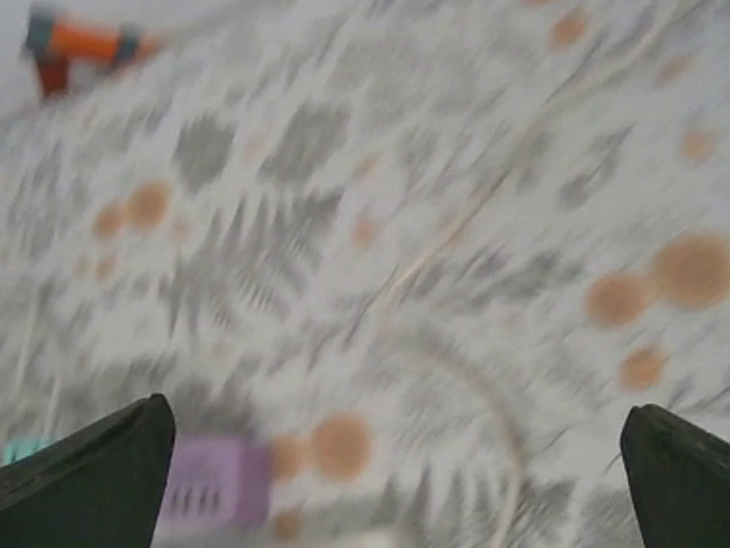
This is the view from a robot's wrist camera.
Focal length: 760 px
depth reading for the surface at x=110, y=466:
11.9 centimeters
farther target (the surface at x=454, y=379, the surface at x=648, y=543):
the surface at x=454, y=379
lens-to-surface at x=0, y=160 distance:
68.8 centimeters
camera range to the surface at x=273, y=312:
49.0 centimeters
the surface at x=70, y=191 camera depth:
62.8 centimeters
